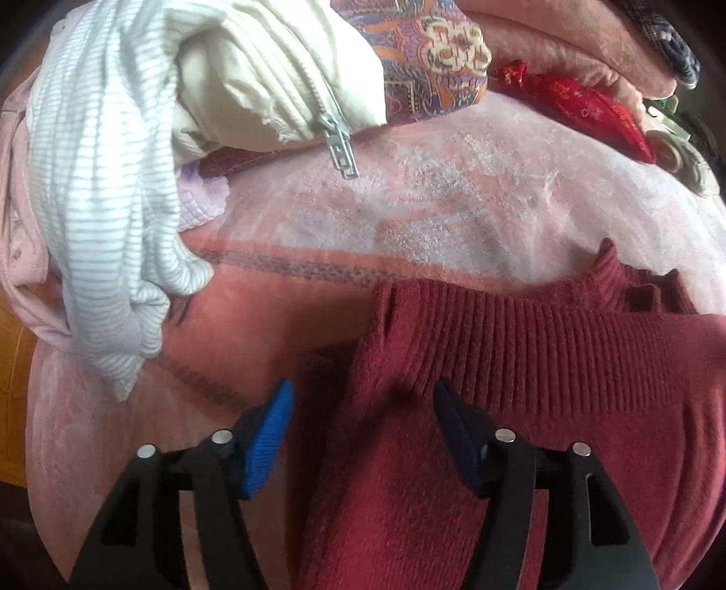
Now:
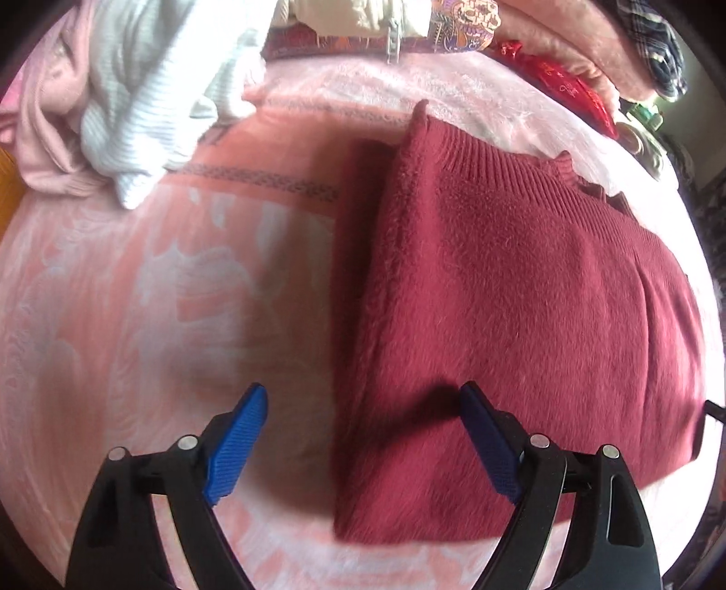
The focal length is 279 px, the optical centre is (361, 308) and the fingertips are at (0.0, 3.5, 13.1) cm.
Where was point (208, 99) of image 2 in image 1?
[150, 283]
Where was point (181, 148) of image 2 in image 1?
[146, 342]
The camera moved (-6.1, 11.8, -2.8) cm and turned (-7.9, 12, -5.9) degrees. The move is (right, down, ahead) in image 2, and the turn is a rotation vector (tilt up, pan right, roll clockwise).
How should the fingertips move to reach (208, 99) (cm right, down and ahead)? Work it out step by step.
In image 1: (150, 283)
Lens distortion: large, but it has little effect on this depth
Without the rotation = (150, 283) rotated by (7.9, -12, 5.9) degrees = (37, 202)
Shift in x = 37 - 208 = -171 px
Pixels from centre = 37 - 361 = -324 px
Depth = (focal length × move right - pixels from centre × move ahead) / shift = (279 × (-6.1) - (-324) × (-2.8)) / (-171) = (-1701.9 - 907.2) / (-171) = -2609.1 / (-171) = 15.3 cm
Right of the camera ≈ -12.5 cm
Down from the camera ≈ -17.1 cm
Offset = (right, down, depth) - fingertips = (-12.5, -17.1, 15.3) - (0.0, 3.5, 13.1) = (-12.5, -20.6, 2.2) cm
Is that point where the fingertips would close? no
